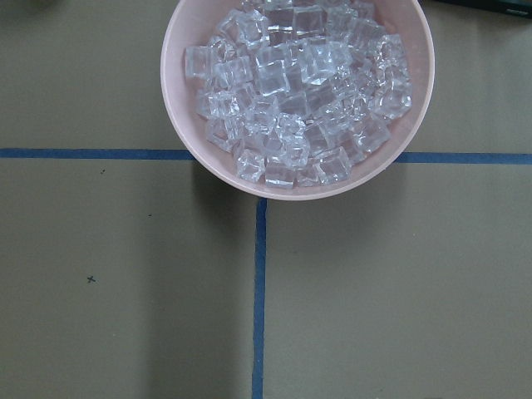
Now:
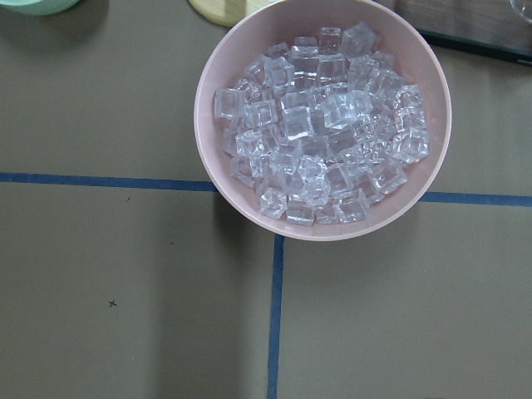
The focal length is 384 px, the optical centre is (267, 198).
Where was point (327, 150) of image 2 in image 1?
[305, 108]
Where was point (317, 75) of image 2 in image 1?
[293, 28]
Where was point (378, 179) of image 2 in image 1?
[359, 135]
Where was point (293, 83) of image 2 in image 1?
[267, 38]
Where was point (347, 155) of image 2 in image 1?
[327, 112]
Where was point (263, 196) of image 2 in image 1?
[239, 159]
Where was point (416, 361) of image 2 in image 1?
[407, 327]
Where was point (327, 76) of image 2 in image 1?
[303, 29]
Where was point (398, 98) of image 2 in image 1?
[379, 50]
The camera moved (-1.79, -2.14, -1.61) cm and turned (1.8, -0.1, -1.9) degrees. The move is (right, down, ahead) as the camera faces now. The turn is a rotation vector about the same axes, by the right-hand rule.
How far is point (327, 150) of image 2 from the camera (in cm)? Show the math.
In image 1: (305, 108)
Lens distortion: small
Corrected for the turn = (305, 108) rotated by (-1.8, 0.1, 1.9) degrees = (308, 122)
Disparity in y = 122 - 150 = -28 px
Pixels from centre = 122 - 198 = -76 px
Depth = (focal length × move down - pixels from centre × move ahead) / disparity = (384 × (-2.14) - (-76) × (-1.61)) / (-28) = (-821.76 - 122.36) / (-28) = -944.12 / (-28) = 33.7 cm
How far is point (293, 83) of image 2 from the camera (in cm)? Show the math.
In image 1: (267, 38)
Lens distortion: small
Corrected for the turn = (267, 38) rotated by (-1.8, 0.1, 1.9) degrees = (273, 52)
Disparity in y = 52 - 83 = -31 px
Pixels from centre = 52 - 198 = -146 px
Depth = (focal length × move down - pixels from centre × move ahead) / disparity = (384 × (-2.14) - (-146) × (-1.61)) / (-31) = (-821.76 - 235.06) / (-31) = -1056.82 / (-31) = 34.1 cm
